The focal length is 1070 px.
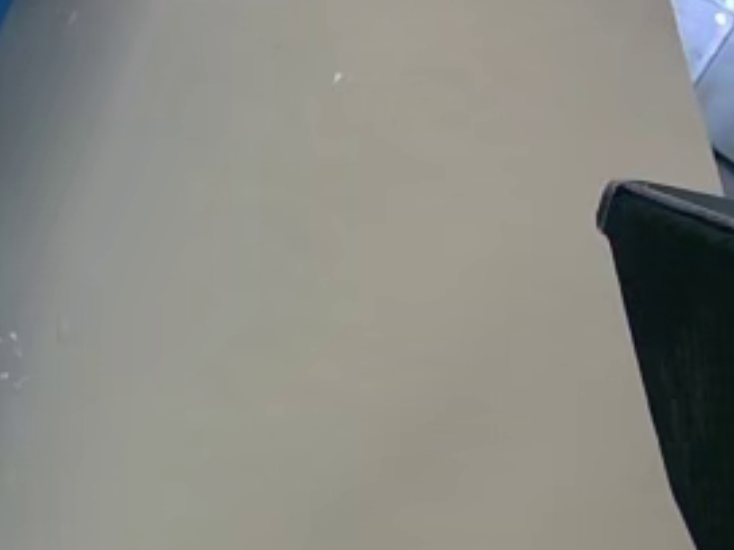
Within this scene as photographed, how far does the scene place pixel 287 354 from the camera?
23.9 centimetres

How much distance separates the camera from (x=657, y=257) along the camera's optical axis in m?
0.095

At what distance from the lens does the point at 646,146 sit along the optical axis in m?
0.319

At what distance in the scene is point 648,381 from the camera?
97 millimetres

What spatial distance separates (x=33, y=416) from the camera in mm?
212

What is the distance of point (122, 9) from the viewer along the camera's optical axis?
0.918 ft

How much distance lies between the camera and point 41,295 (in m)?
0.228

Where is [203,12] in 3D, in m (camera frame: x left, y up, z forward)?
(0.046, 0.073, 0.291)

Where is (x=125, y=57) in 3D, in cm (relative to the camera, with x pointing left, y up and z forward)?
(6.3, 5.7, 27.2)

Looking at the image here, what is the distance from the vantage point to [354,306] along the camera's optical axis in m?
0.251

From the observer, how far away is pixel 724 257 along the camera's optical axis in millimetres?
85
